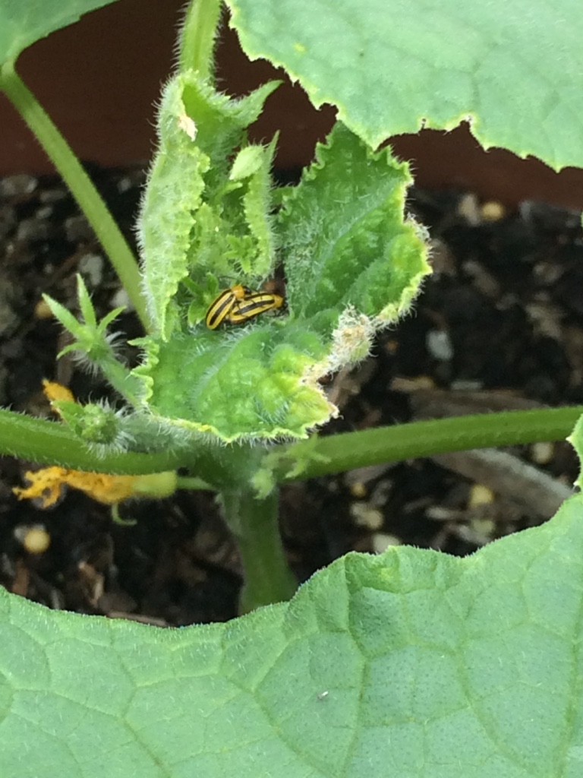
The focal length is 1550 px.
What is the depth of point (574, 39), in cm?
15.3
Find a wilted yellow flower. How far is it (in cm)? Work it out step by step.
Location: (87, 480)
Edge pixels: (28, 471), (172, 492)
Span in the image = √((172 − 28)² + (492 − 471)²) = 146 px
Real span ≈ 1.9 cm
Depth = focal length × real span / span in the image = 1550 × 1.9 / 146 = 20.2 cm
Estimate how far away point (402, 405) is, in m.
0.24
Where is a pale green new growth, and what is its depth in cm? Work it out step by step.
Location: (240, 245)
Edge pixels: (253, 438), (271, 86)
Span in the image = √((271 − 253)² + (438 − 86)²) = 352 px
Real span ≈ 3.3 cm
Depth = focal length × real span / span in the image = 1550 × 3.3 / 352 = 14.5 cm
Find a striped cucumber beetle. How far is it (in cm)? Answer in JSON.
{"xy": [253, 306], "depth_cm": 15.3}
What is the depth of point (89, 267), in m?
0.25
